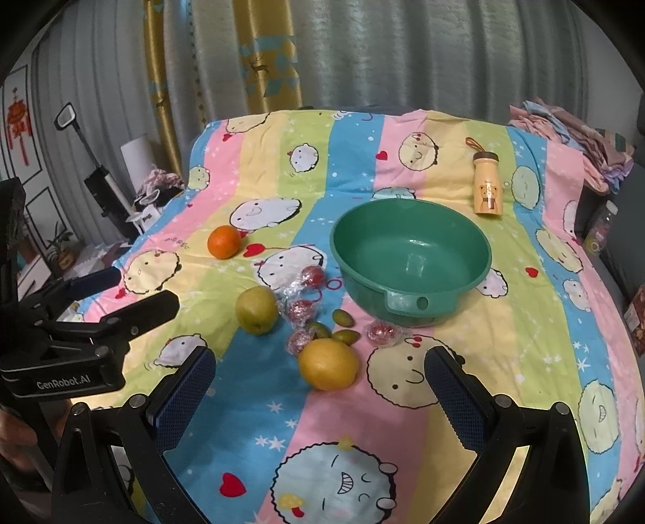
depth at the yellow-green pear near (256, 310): 27.8 centimetres.
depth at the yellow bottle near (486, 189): 41.1 centimetres.
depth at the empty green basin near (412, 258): 37.1 centimetres.
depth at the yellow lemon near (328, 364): 21.7 centimetres.
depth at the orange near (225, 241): 41.1 centimetres.
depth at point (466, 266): 31.3 centimetres.
